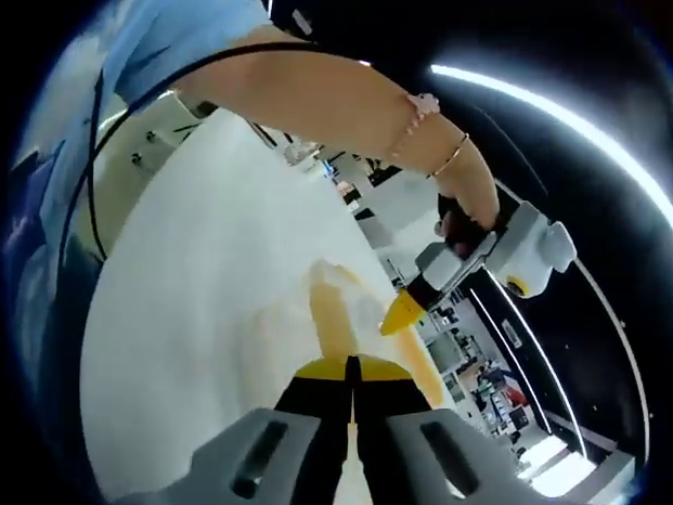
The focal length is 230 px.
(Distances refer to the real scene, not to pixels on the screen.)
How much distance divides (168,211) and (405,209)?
314.4 centimetres

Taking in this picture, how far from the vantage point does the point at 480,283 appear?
433.8 centimetres

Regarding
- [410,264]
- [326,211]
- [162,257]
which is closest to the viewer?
[162,257]

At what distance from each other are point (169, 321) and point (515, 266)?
253 mm

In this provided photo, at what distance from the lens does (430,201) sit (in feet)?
9.518

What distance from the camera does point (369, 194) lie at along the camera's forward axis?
142.78 inches

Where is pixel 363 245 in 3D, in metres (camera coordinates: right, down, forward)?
(0.140, -0.037, 1.182)

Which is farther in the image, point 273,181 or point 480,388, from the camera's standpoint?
point 480,388

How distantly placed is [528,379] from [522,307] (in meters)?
1.705

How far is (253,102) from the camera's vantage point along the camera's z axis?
14.1 cm

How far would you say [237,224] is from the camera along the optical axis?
0.255 meters

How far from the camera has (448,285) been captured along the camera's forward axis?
16.3 cm

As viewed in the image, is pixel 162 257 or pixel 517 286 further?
pixel 517 286

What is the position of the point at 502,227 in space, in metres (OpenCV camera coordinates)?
(0.135, -0.022, 0.151)

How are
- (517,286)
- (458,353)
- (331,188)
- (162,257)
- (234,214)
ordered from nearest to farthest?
1. (162,257)
2. (517,286)
3. (234,214)
4. (331,188)
5. (458,353)

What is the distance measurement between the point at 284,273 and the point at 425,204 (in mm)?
3002

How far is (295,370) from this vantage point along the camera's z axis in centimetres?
18.9

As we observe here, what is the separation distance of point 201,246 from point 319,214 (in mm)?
536

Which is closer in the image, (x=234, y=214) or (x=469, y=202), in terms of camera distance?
(x=469, y=202)

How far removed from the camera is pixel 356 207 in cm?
357.7

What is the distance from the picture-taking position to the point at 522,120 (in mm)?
1403

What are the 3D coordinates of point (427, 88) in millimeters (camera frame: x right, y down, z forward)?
(1226, -2327, 2414)

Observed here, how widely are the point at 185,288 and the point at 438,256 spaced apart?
0.190 metres
